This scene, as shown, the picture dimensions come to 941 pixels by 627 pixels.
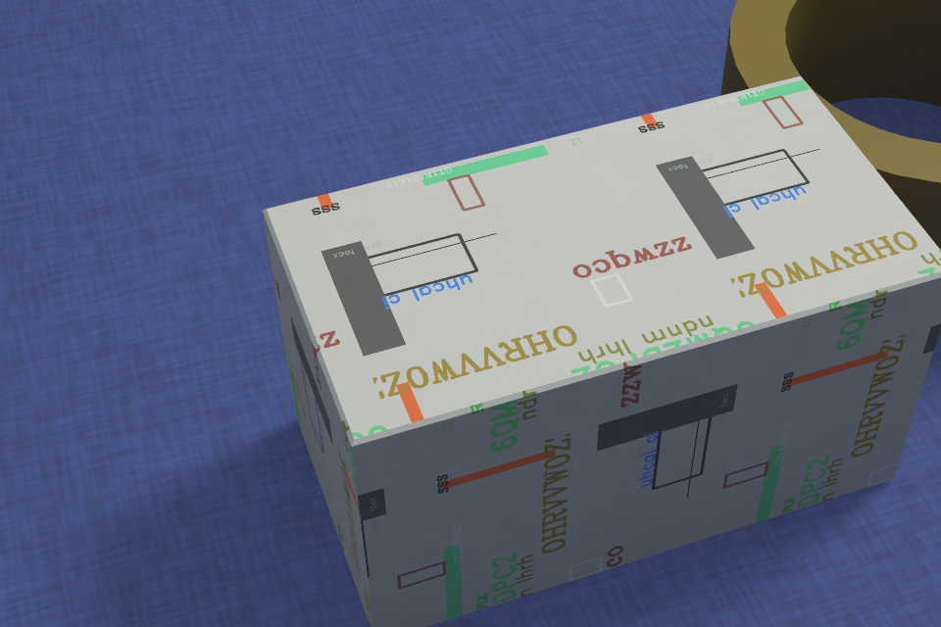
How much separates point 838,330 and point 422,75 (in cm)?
19.2

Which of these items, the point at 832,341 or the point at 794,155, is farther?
the point at 794,155

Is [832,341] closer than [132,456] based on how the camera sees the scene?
Yes

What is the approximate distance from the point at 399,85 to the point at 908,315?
0.639ft

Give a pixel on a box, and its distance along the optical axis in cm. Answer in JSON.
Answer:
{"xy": [600, 346], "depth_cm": 28.3}

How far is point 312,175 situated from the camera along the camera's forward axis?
421 mm

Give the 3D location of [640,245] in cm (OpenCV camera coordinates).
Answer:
(3.4, -1.4, 30.1)

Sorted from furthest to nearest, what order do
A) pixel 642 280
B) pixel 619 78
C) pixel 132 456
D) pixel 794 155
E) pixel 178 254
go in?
pixel 619 78, pixel 178 254, pixel 132 456, pixel 794 155, pixel 642 280

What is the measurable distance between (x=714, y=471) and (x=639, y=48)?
18.0 cm

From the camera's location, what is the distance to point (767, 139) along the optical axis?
1.058ft

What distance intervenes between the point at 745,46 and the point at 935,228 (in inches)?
2.63

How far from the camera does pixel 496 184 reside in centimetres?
31.4

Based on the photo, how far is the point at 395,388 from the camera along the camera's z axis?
0.910 ft

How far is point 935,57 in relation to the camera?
1.397ft

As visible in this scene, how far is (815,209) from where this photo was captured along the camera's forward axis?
1.009 feet

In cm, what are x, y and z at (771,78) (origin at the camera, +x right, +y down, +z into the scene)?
(7.4, -5.8, 37.1)

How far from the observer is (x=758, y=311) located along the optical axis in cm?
28.9

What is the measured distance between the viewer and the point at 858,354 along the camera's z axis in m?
0.304
